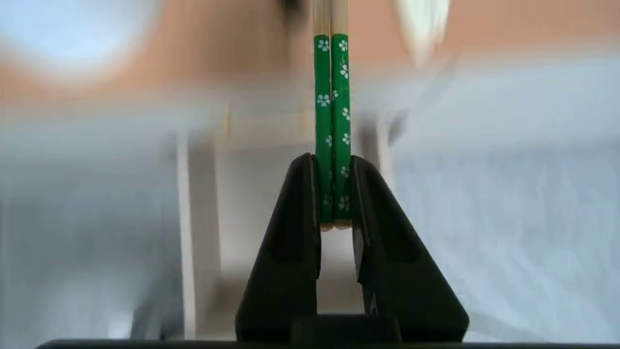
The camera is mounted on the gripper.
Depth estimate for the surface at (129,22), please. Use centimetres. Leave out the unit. 23
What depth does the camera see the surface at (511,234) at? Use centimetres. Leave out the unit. 96
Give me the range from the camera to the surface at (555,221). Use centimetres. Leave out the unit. 96
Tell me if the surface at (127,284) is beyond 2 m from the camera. No
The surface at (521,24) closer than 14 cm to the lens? No
